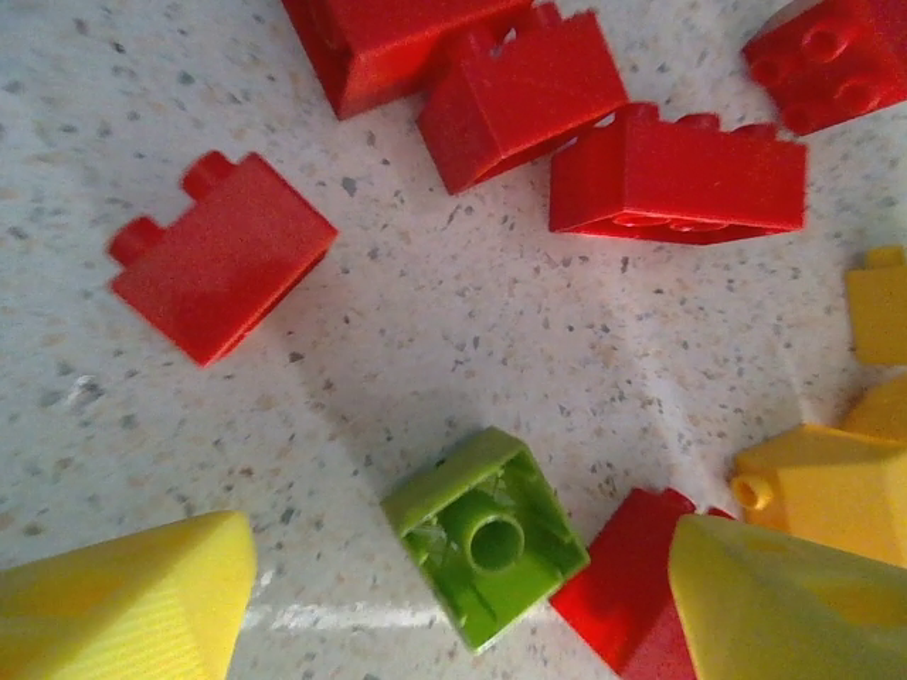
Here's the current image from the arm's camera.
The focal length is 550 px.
> Which side of the frame, left or right, holds the red brick near <622, 584>?
right
> If the yellow brick near <822, 490> should be pushed away from the red brick near <622, 584>, do the fingers go on its left or right side in the camera image?
left
> Would 'it's to the right of the lime green brick near <486, 534>' be a correct hint for locating the yellow brick near <822, 490> in this photo?
yes
